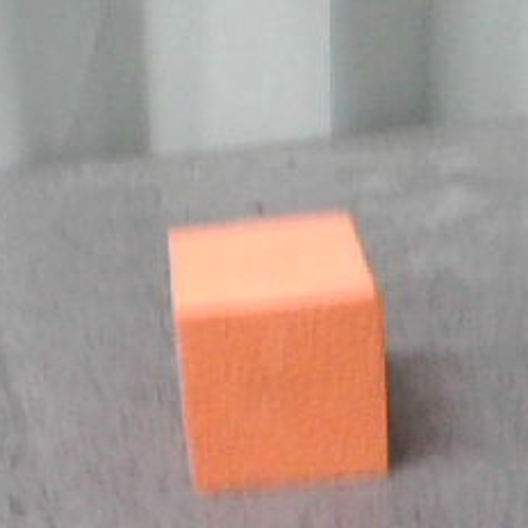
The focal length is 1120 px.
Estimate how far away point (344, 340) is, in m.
0.316
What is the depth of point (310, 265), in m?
0.333
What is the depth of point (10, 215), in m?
0.591
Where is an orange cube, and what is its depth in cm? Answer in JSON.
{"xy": [276, 349], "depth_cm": 31.7}
